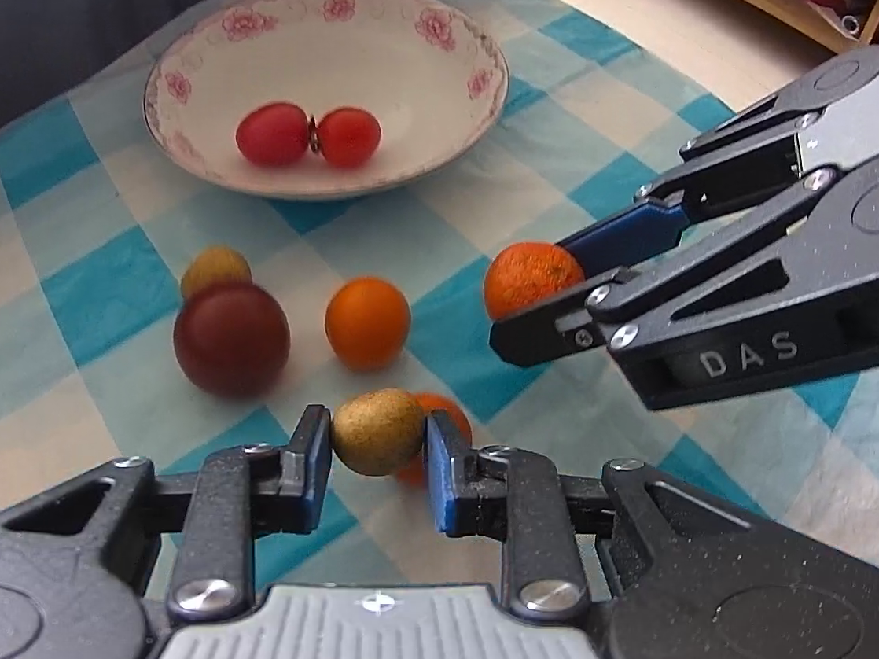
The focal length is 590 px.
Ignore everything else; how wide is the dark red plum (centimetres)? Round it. 4
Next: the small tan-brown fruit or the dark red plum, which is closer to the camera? small tan-brown fruit
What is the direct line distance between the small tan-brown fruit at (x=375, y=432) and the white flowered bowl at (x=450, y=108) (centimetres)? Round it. 20
